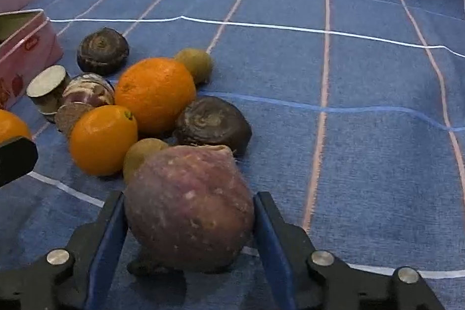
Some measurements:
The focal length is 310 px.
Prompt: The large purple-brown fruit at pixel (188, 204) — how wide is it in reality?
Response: Roughly 4.4 centimetres

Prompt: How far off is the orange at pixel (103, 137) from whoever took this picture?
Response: Roughly 14.2 centimetres

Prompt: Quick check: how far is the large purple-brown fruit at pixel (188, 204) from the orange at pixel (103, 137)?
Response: Roughly 6.7 centimetres

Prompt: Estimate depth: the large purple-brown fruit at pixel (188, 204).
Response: Roughly 9.2 centimetres

